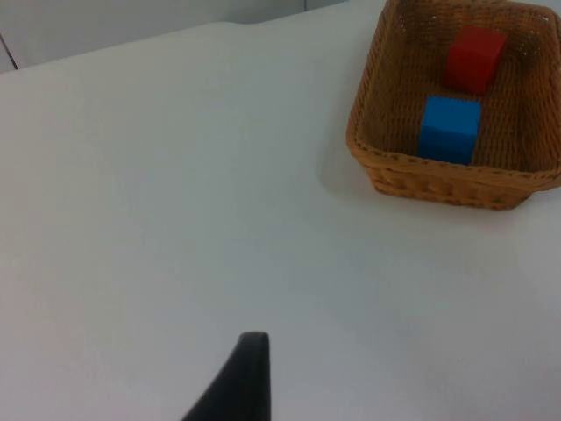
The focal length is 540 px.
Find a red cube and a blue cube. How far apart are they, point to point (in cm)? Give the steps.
Red cube: pixel (475, 58), depth: about 56.2 cm
Blue cube: pixel (449, 130), depth: about 48.4 cm
Difference in the image plane: about 10.1 cm
Depth difference = 56.2 - 48.4 = 7.8 cm
Straight-line distance = sqrt(difference in the image plane^2 + depth difference^2) = sqrt(10.1^2 + 7.8^2) = 12.8 cm
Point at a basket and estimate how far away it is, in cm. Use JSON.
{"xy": [438, 184], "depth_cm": 47.8}
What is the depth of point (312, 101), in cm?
61.8
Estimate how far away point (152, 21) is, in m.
0.698
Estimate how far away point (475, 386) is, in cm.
40.0
